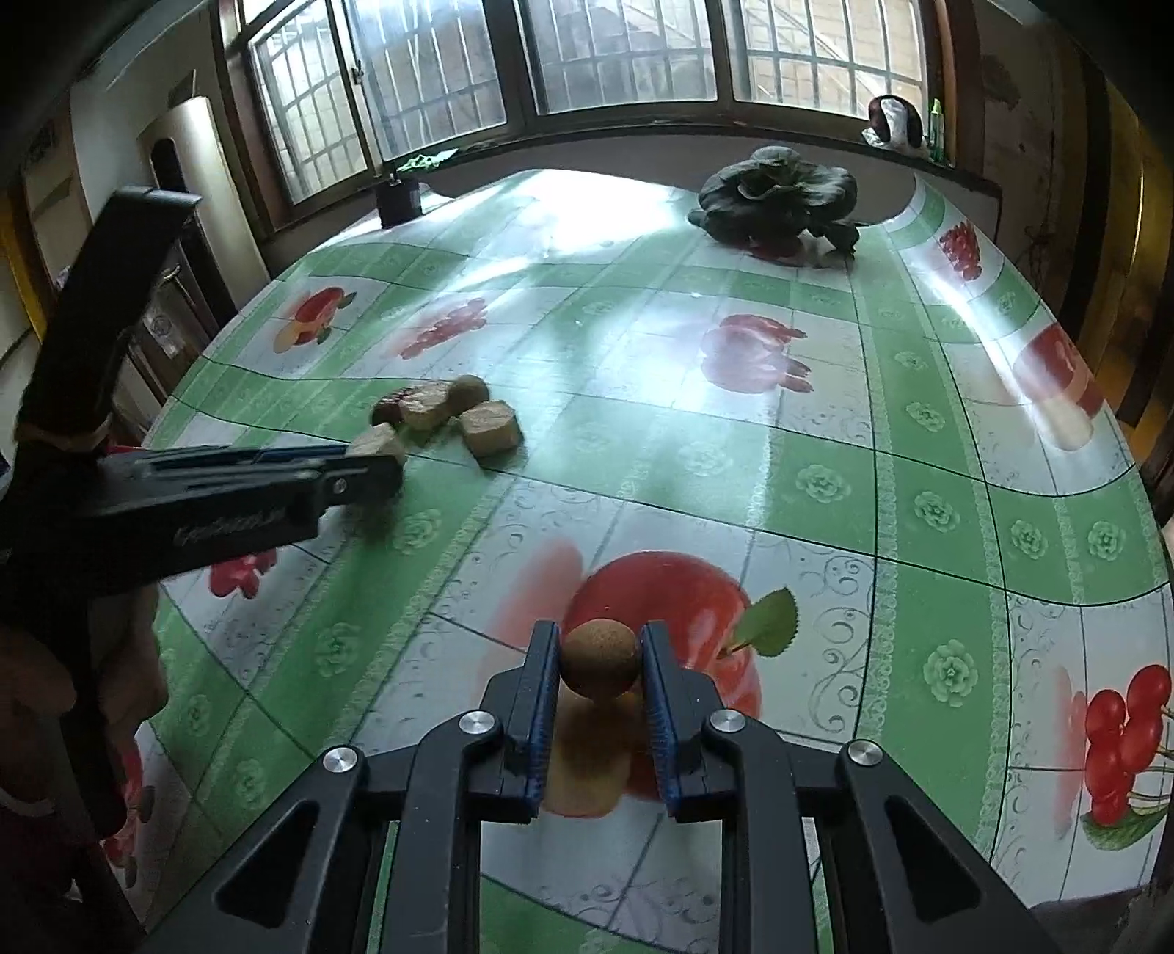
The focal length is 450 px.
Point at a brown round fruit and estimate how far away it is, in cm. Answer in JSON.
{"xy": [601, 657], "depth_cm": 10.9}
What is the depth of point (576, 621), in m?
0.14
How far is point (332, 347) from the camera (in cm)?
33.4
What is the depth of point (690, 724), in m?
0.08
